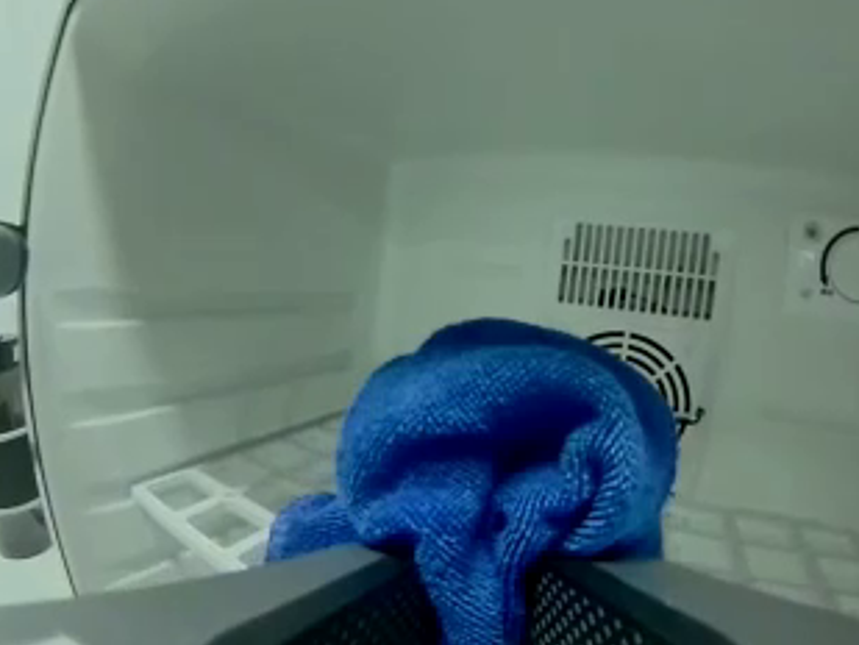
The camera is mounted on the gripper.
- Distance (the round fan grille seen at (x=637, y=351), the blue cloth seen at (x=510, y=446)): 15.5 cm
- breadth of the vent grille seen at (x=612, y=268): 4.8 cm
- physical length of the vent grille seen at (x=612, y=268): 8.8 cm
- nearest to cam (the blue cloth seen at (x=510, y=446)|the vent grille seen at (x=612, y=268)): the blue cloth
